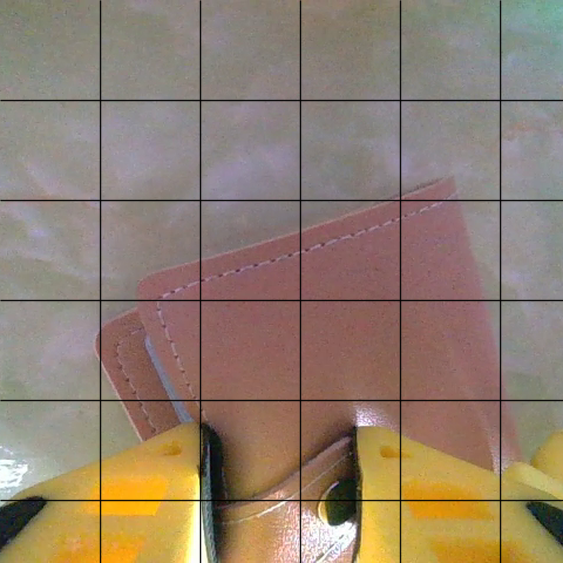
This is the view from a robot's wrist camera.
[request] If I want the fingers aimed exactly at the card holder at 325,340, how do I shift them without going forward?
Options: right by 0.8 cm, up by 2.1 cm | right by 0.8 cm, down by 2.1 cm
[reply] right by 0.8 cm, up by 2.1 cm
